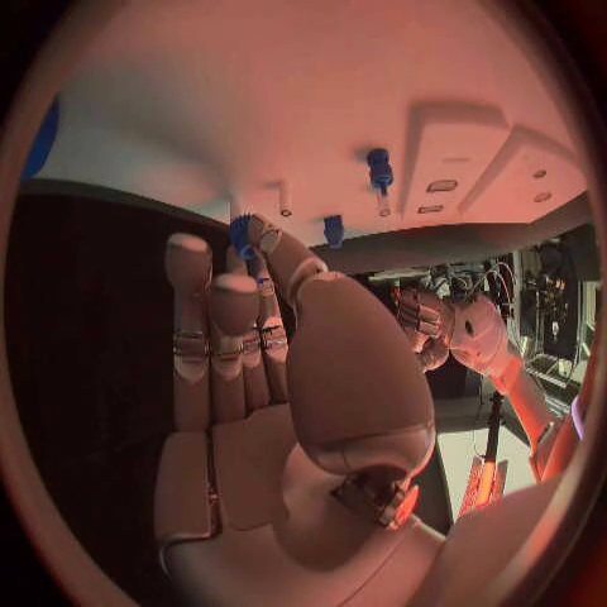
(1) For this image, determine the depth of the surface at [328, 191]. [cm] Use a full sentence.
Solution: Relative to the camera, the surface at [328, 191] sits at a depth of 12.0 cm.
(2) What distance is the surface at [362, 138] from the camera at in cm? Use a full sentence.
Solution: The distance between the camera and the surface at [362, 138] comes out to 6.9 cm.
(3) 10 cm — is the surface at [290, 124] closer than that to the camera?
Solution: Yep.
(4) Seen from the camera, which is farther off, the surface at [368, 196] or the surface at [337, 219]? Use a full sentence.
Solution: Checking the surface at [368, 196] against the surface at [337, 219], the farther from the camera turns out to be the surface at [337, 219].
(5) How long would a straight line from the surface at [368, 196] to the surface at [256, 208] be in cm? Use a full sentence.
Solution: Taking depth into account, the surface at [368, 196] and the surface at [256, 208] are 9.6 cm apart.
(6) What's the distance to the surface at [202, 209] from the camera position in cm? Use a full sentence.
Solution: Relative to the camera, the surface at [202, 209] sits at a depth of 11.7 cm.
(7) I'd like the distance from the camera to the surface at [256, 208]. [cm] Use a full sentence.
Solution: In camera coordinates, the surface at [256, 208] has a depth of 13.2 cm.
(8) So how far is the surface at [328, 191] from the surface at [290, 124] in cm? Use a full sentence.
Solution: The distance of the surface at [328, 191] from the surface at [290, 124] is about 6.4 cm.
